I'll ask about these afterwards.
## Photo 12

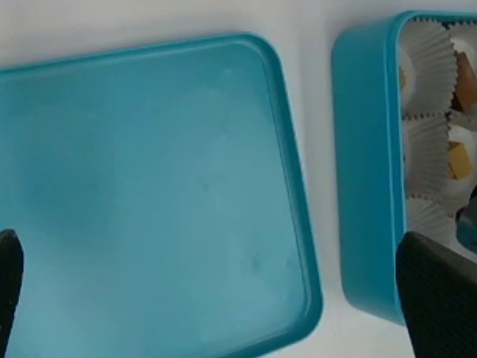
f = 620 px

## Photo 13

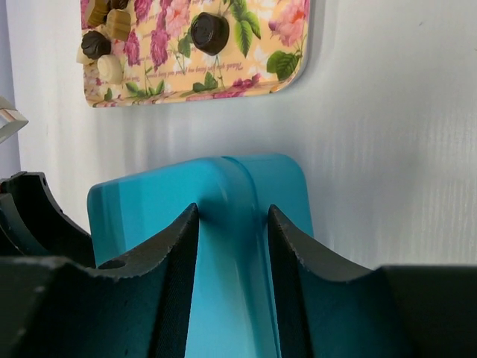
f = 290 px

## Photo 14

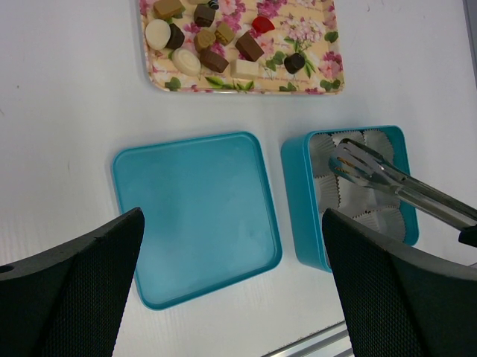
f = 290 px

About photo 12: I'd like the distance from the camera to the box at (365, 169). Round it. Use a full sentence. The box at (365, 169) sits 36 centimeters from the camera.
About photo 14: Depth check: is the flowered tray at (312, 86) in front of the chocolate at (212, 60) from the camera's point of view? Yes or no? No
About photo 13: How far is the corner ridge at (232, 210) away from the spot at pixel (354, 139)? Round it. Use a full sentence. The estimated distance from the spot at pixel (354, 139) to the corner ridge at (232, 210) is 8 centimeters.
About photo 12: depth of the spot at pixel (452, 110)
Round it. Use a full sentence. The spot at pixel (452, 110) sits 41 centimeters from the camera.
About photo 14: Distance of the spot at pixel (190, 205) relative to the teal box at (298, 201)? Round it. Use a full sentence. A string stretched from the teal box at (298, 201) to the spot at pixel (190, 205) would measure 14 centimeters.
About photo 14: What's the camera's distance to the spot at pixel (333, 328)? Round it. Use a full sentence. The range from the camera to the spot at pixel (333, 328) is 43 centimeters.
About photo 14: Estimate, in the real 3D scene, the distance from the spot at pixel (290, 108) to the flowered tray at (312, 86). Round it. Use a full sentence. A straight line from the spot at pixel (290, 108) to the flowered tray at (312, 86) would be 6 centimeters long.
